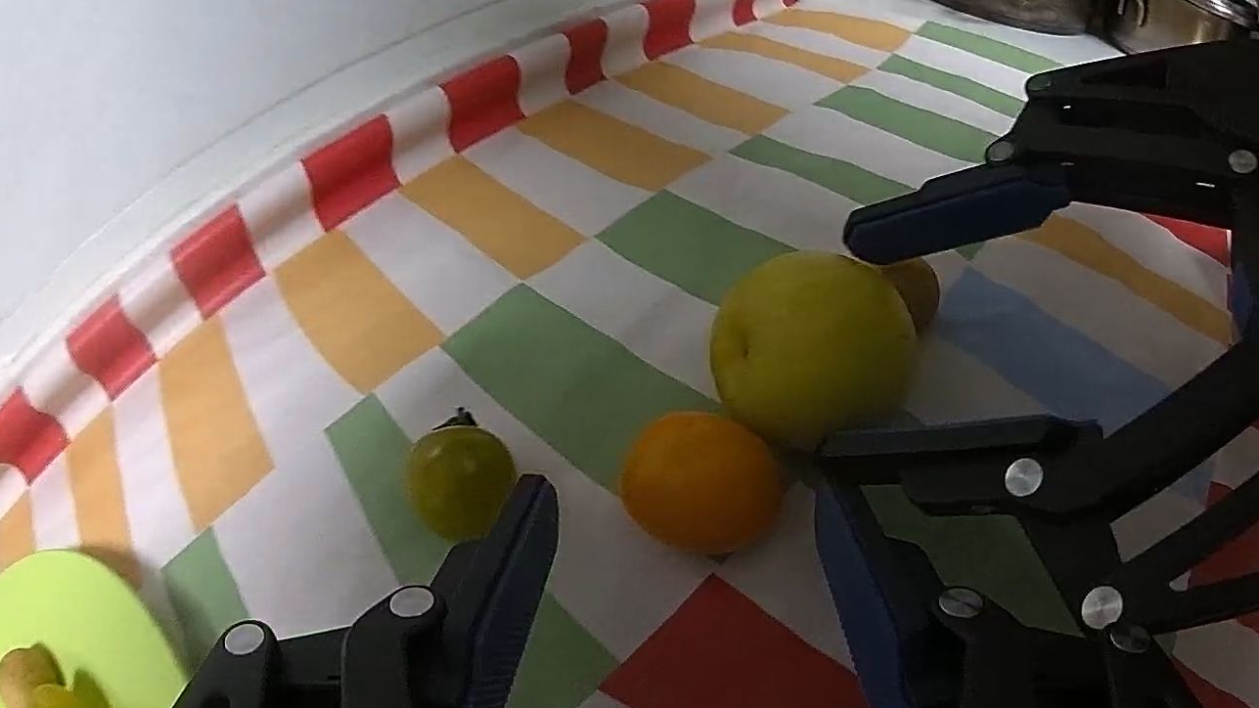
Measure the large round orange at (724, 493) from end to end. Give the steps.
Actual size ≈ 3.4 cm
Edge pixels: (632, 448), (775, 519)
Apparent size = √((775 - 632)² + (519 - 448)²) = 160 px
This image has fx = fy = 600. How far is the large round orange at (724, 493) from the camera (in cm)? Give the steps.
Depth = focal length · actual size / apparent size = 600 · 3.4 / 160 = 12.8 cm
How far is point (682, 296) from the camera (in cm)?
19.4
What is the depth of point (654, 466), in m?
0.121
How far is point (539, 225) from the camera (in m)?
0.226
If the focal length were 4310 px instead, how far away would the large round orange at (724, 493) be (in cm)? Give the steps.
Depth = focal length · actual size / apparent size = 4310 · 3.4 / 160 = 91.6 cm
